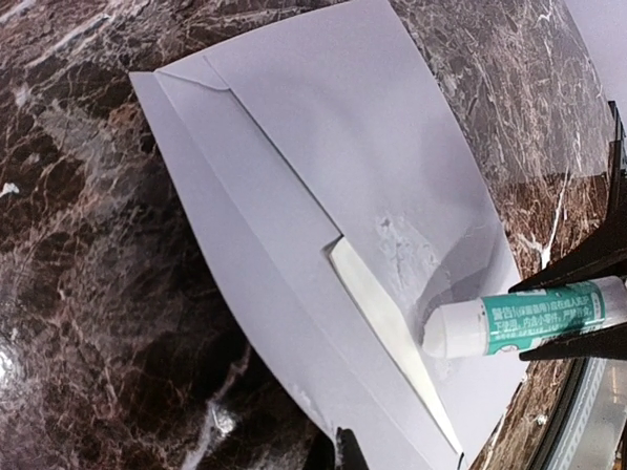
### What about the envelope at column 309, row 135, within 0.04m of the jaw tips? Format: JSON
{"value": false}

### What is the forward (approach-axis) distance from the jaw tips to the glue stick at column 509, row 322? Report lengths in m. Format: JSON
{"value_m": 0.035}

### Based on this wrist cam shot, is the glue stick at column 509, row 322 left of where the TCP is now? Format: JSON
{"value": false}

